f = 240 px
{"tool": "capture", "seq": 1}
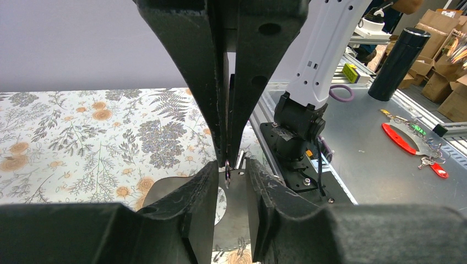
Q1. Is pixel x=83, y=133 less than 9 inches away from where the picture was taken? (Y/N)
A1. N

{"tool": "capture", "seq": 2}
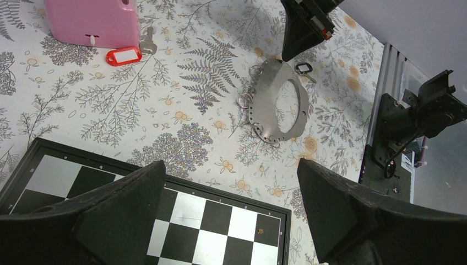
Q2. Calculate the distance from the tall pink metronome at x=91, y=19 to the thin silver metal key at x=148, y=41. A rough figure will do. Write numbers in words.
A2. three inches

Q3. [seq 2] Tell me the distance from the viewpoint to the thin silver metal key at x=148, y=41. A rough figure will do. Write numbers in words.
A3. fourteen inches

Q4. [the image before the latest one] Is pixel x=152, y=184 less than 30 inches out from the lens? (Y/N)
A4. Y

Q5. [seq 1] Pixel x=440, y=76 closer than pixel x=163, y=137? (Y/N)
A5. N

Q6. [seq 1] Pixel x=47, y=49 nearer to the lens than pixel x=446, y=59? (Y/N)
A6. Y

